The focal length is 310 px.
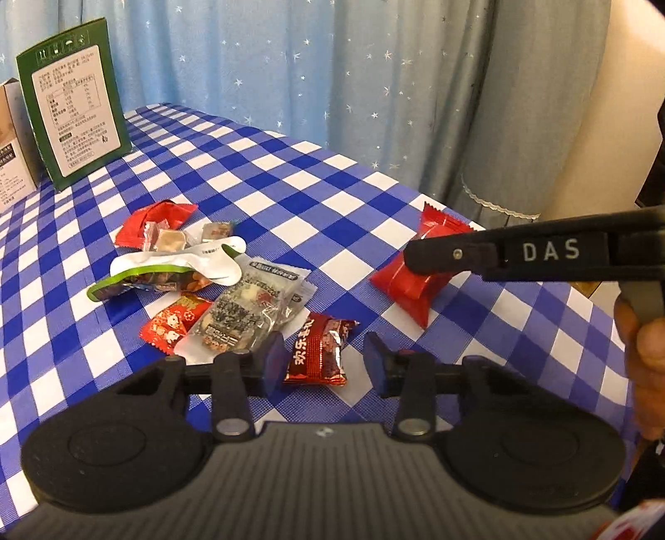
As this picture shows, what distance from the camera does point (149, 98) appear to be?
1.798 ft

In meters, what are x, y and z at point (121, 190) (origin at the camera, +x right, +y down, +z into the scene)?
(-0.218, -0.078, 0.277)

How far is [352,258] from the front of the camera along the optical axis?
220mm

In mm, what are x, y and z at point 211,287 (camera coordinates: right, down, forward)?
(-75, 16, 196)

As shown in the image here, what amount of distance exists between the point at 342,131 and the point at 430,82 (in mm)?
335

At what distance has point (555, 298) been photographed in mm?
193

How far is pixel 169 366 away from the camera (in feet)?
0.270

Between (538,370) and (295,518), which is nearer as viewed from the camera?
(295,518)

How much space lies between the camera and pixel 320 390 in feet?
0.495

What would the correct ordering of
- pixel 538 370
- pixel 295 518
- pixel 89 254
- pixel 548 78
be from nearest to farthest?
pixel 295 518 → pixel 538 370 → pixel 89 254 → pixel 548 78

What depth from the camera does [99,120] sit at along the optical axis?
28.7cm

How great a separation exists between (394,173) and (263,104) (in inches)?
20.54

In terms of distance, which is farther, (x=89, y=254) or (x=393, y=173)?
(x=393, y=173)

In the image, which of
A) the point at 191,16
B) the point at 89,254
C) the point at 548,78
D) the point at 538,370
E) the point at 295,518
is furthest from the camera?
the point at 548,78

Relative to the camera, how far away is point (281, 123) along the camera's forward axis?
2.578 feet

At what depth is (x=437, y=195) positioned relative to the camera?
120.4cm

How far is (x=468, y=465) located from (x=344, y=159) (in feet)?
1.048

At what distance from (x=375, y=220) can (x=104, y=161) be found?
1.168ft

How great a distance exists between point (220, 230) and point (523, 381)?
8.11 inches

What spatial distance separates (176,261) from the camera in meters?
0.177

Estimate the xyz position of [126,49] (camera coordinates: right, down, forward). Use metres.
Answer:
(-0.401, -0.434, 0.420)

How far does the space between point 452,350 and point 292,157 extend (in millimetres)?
255

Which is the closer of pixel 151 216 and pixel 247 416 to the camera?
pixel 247 416
